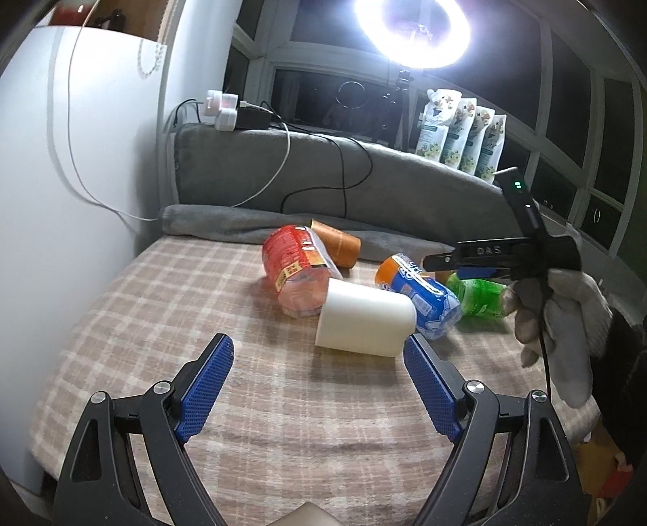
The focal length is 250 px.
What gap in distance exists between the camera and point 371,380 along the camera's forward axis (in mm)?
237

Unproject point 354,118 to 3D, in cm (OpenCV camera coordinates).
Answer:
(17.9, -75.5, 107.6)

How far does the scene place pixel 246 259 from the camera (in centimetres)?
39.3

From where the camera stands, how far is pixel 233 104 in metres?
0.368

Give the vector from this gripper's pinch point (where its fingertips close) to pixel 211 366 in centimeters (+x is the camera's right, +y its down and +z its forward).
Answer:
(-4.4, 0.5, -4.0)

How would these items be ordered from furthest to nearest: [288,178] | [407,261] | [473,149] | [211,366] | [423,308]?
[473,149] → [288,178] → [407,261] → [423,308] → [211,366]

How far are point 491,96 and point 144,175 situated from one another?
5.219 feet

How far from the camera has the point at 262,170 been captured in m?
0.424

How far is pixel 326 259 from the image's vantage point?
285mm

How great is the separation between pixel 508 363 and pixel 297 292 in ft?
1.061

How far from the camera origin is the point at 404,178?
0.423 meters

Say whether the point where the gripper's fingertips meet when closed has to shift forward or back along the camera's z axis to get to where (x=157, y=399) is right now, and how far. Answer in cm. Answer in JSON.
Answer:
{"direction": "back", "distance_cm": 6.8}

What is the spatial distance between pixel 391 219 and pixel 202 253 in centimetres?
35.5

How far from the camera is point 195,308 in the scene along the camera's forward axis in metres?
0.280

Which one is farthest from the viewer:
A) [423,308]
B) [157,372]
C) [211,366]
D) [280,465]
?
[423,308]

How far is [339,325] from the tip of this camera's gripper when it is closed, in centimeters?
10.6

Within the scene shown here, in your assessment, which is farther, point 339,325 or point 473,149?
point 473,149

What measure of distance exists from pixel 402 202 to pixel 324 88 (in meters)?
0.932

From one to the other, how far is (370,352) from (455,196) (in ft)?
1.220

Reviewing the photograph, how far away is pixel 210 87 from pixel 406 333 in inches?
29.03

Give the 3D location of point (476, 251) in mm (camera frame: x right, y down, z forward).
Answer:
(144, -16, 195)

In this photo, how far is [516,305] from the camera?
0.622ft

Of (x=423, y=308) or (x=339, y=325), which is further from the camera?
(x=423, y=308)

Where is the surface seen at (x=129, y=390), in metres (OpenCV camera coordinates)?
(-0.181, 0.116, 0.165)

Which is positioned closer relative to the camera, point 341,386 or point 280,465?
point 280,465

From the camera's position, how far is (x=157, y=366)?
198mm

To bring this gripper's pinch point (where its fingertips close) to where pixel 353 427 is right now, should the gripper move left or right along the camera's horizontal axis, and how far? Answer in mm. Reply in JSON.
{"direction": "right", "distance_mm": 31}
